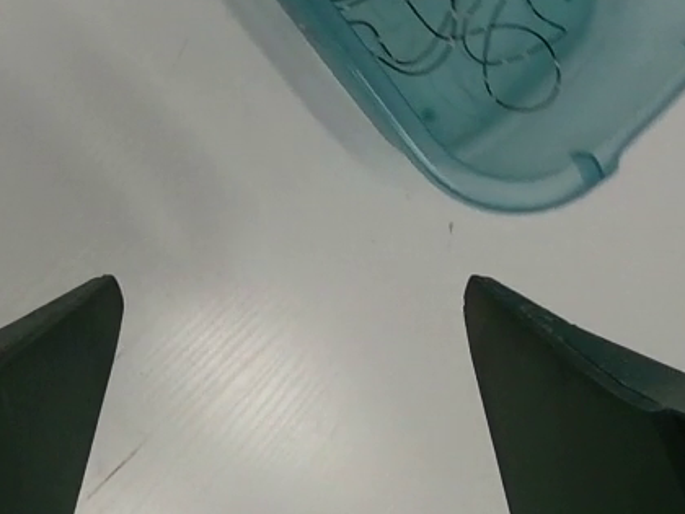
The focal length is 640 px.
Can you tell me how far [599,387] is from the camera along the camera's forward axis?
0.09 metres

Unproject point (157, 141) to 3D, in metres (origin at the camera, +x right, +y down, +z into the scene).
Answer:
(-0.097, -0.060, 0.324)

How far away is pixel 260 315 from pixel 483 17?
0.22 metres

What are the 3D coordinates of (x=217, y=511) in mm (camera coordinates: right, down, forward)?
(-67, 136, 347)

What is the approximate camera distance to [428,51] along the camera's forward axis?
0.38m

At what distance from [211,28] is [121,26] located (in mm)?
46

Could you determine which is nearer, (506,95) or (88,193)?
(88,193)

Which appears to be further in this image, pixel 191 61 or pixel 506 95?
pixel 506 95

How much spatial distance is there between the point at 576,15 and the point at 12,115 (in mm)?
343

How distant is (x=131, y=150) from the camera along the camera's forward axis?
320 mm

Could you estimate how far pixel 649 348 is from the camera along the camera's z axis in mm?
445

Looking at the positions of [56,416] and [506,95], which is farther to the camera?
[506,95]

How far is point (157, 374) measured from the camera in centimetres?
33.1

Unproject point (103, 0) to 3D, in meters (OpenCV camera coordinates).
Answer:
(-0.122, -0.131, 0.310)

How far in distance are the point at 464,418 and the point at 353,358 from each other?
83 millimetres

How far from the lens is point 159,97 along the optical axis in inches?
12.73

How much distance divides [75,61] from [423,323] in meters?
0.24

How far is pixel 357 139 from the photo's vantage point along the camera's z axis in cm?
36.3

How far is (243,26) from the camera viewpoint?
337 mm

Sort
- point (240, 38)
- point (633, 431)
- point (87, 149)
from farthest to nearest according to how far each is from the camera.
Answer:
1. point (240, 38)
2. point (87, 149)
3. point (633, 431)

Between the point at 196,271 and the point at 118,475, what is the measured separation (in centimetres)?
11.2

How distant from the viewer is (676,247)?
0.45m

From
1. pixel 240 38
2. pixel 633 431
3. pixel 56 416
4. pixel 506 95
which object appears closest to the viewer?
pixel 633 431
